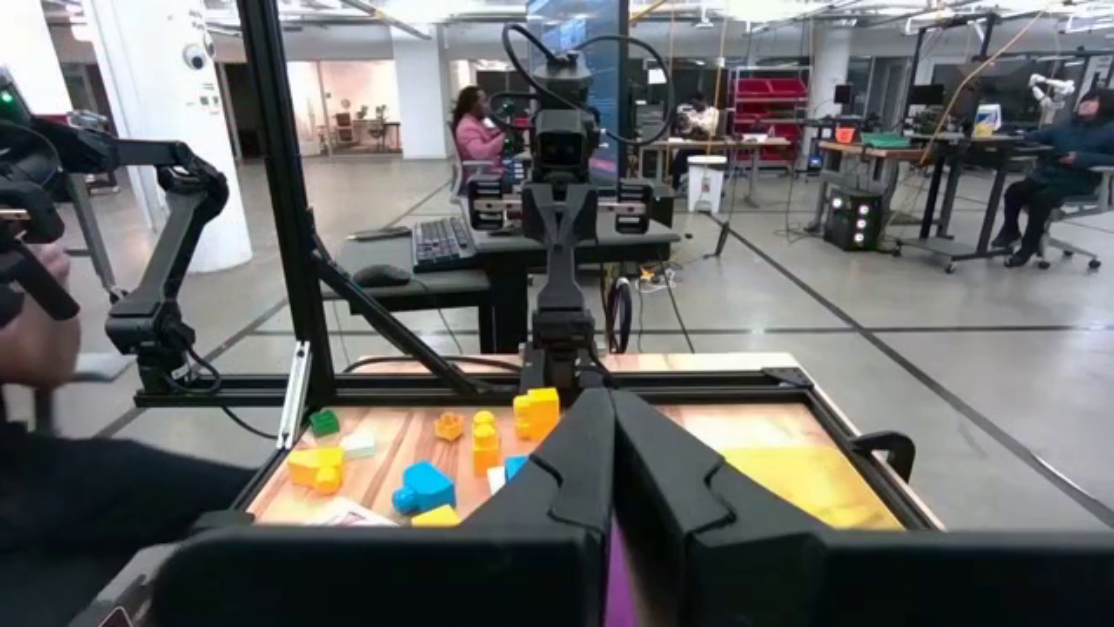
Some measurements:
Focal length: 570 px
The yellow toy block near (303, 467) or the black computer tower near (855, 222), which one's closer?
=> the yellow toy block
